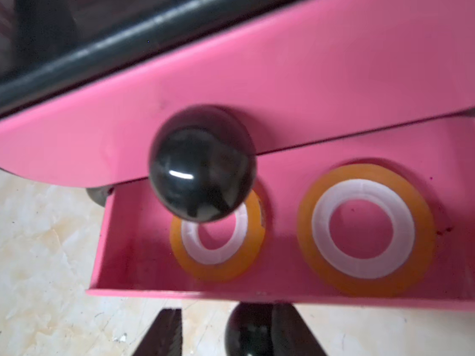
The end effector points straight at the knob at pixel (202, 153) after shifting 0.6 centimeters left and 5.9 centimeters up.
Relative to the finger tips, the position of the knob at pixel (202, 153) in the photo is higher.
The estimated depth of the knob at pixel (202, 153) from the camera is 7.1 centimeters.
